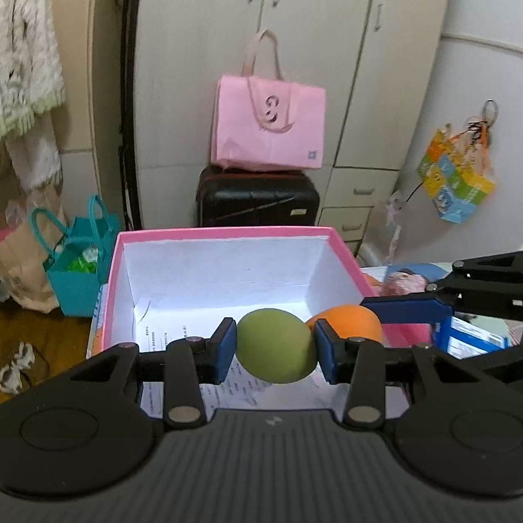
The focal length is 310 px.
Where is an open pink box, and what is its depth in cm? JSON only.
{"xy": [227, 234], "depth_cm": 27.3}
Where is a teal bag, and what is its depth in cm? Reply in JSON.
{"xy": [79, 262], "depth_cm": 81.7}
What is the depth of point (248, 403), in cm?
22.2
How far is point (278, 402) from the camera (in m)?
0.221
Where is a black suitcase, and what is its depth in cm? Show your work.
Location: (258, 197)
Edges: (196, 195), (319, 195)
Apparent span = 319 - 196 = 123 px
True span ≈ 35.9 cm
Distance = focal length · true span / apparent span = 310 · 35.9 / 123 = 90.5 cm
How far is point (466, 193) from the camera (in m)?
0.788
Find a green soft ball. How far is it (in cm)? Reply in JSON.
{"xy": [275, 345], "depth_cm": 14.8}
